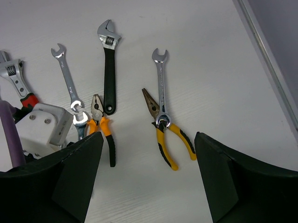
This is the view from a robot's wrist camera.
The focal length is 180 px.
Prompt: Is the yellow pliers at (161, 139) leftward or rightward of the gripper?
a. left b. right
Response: b. right

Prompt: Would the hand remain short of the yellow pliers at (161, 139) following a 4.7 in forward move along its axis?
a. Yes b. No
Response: b. No

